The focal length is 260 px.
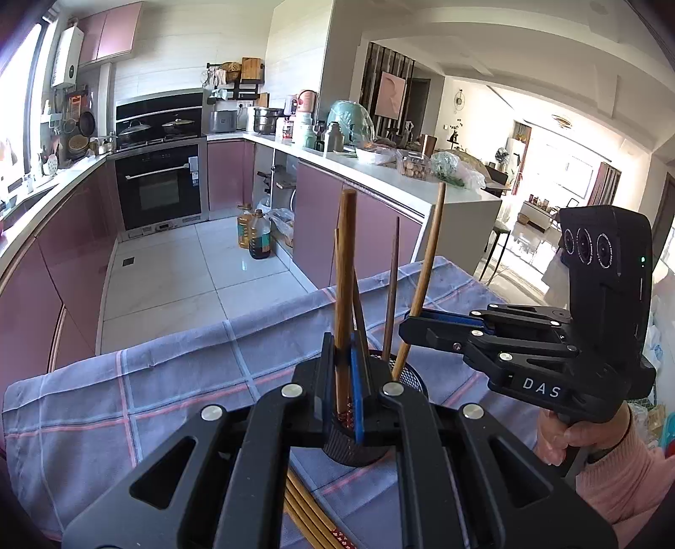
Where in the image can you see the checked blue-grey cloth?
(127, 401)

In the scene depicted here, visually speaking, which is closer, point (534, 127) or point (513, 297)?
point (513, 297)

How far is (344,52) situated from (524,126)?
5.411 metres

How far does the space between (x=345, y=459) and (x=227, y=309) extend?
4.222 feet

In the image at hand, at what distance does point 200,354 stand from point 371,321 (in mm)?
243

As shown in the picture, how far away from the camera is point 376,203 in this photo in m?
0.854

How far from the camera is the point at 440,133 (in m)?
3.864

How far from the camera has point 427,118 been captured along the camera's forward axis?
3698mm

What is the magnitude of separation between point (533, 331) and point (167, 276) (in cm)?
182.6

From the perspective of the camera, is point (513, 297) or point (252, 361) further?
point (513, 297)

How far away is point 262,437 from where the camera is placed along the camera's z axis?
5.7cm

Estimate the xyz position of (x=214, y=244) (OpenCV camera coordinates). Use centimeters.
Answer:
(-96.3, -21.7, 182.6)

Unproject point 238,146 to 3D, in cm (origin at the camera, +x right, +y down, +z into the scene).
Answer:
(-85.6, -106.9, 190.0)

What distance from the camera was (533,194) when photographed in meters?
4.130

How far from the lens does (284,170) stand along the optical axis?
5.060 ft

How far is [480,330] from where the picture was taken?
0.146m

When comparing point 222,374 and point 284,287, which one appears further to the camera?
point 284,287

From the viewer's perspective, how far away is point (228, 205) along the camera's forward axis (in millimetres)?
2166
